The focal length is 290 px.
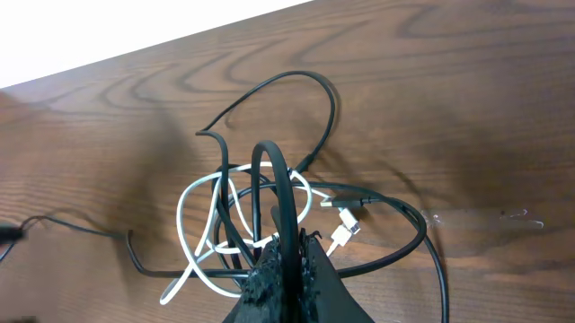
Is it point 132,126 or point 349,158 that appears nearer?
point 349,158

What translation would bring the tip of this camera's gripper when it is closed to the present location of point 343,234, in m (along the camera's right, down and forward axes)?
(0.054, 0.034, 0.173)

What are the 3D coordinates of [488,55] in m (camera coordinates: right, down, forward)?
(0.197, -0.101, 0.279)

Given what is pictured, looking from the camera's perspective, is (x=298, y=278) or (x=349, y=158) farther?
(x=349, y=158)

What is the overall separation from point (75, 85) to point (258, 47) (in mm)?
450

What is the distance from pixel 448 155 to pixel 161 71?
1.494 feet

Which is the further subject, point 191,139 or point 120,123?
point 120,123

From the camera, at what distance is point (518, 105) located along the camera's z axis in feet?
0.823

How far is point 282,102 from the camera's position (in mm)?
360

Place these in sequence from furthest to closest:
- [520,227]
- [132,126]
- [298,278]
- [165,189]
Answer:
[132,126] > [165,189] > [520,227] > [298,278]

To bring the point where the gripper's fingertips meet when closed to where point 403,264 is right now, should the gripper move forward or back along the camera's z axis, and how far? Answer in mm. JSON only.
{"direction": "forward", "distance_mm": 145}

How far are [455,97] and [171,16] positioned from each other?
0.440m

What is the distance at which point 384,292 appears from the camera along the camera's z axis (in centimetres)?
23.8

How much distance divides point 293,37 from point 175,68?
211mm

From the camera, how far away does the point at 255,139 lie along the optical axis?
1.163ft

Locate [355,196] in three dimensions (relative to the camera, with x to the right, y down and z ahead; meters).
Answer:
(0.067, 0.034, 0.276)

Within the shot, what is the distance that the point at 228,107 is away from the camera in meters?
0.392

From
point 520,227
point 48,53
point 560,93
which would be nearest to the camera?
point 520,227

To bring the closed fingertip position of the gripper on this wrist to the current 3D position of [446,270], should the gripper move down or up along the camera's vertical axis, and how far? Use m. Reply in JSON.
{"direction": "down", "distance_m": 0.052}

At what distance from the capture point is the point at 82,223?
1.397 feet

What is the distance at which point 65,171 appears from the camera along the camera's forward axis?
0.498m

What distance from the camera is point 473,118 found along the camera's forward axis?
262 mm

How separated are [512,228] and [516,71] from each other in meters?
0.145

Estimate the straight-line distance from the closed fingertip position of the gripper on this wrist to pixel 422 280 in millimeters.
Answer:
184

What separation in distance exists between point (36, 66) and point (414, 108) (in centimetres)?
82.2

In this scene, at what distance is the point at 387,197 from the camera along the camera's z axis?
26.3 cm

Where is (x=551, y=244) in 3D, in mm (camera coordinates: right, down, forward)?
(191, 61, 207)
